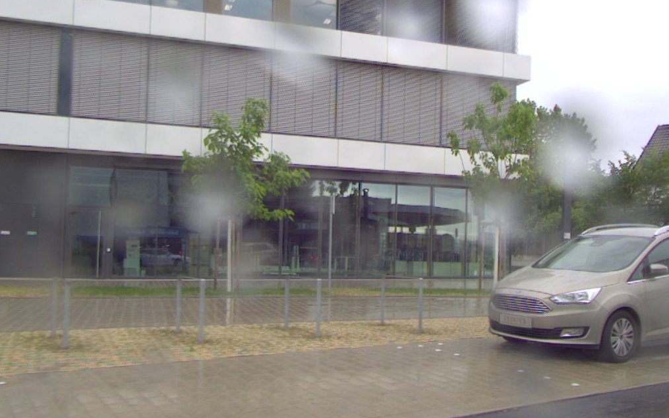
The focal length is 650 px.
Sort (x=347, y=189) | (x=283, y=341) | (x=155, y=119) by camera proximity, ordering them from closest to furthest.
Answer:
(x=283, y=341), (x=155, y=119), (x=347, y=189)

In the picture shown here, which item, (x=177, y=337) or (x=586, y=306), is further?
(x=177, y=337)

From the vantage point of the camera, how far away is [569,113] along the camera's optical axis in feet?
205

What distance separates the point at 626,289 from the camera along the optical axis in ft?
26.2

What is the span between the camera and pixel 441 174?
91.6 ft

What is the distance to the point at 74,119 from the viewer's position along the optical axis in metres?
22.7

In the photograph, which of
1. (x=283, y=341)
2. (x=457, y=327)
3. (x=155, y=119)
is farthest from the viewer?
(x=155, y=119)

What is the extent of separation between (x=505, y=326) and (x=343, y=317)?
10.6 feet

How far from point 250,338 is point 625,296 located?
471 centimetres

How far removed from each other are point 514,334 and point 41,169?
1981 centimetres

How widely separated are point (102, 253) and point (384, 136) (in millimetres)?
11893

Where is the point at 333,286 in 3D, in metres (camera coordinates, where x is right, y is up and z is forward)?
(-0.05, -1.96, 17.04)

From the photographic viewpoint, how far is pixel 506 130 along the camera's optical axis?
735 inches

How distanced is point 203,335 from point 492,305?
12.5ft

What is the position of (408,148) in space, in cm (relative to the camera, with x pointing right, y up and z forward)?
(303, 240, 2687)

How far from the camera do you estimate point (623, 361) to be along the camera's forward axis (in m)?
7.68

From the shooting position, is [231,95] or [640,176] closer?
[231,95]

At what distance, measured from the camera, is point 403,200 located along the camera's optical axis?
60771 millimetres

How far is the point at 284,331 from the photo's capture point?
359 inches

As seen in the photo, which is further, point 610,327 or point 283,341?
point 283,341

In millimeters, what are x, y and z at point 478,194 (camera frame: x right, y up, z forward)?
(4310, 433, 19712)

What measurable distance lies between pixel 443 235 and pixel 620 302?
6261 cm

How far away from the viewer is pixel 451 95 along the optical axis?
28116 mm
